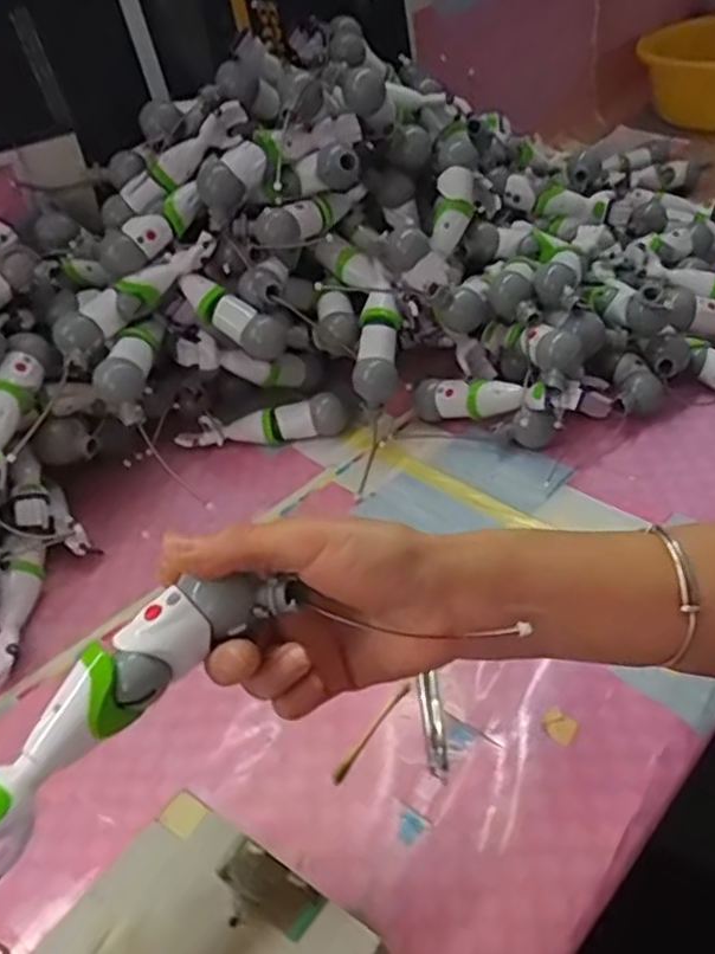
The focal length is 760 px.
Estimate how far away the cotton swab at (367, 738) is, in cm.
44.0
